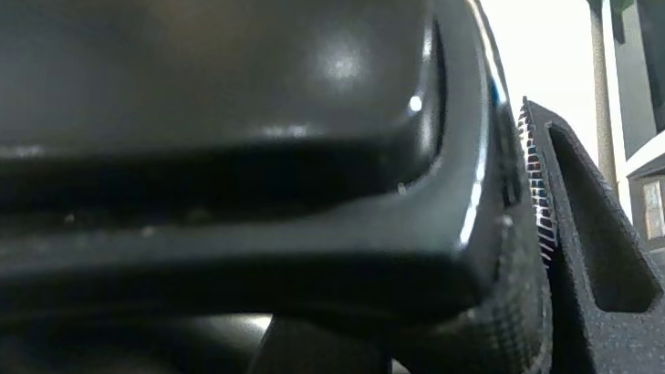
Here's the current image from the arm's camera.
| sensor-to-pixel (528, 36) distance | 0.646 m. |
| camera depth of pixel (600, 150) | 0.662 m. |
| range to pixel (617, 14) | 0.732 m. |
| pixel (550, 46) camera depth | 0.674 m. |
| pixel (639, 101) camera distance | 0.633 m. |
